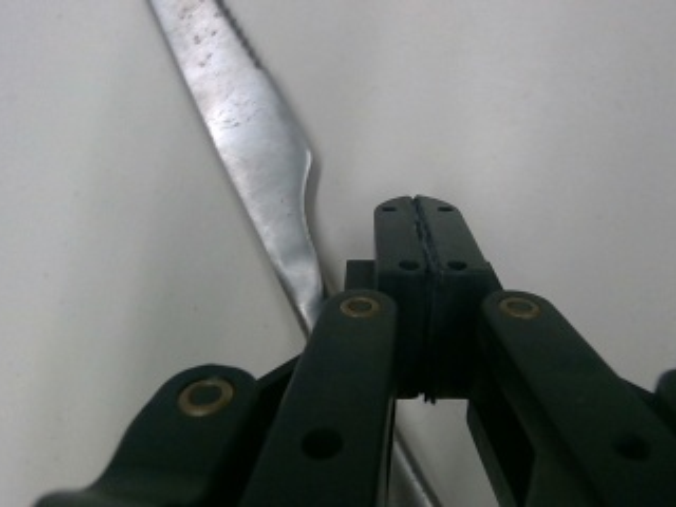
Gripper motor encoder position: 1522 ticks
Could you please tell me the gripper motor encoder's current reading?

The gripper motor encoder reads 1522 ticks.

Which is at a greater distance from the camera, the knife seen at column 254, row 148 or the surface at column 501, row 451?

the knife seen at column 254, row 148

If I'm looking through this camera, how far away is the surface at column 218, row 26 (centimeters)?

approx. 12.5 cm

how far the surface at column 256, row 108 from the knife seen at column 254, row 148
(Unit: centimeters)

approx. 1.1 cm

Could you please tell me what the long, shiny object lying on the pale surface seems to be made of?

Silvery metal

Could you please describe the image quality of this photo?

The photo is slightly soft and grainy, with dull, muted lighting.

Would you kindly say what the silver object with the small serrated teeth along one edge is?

A table knife

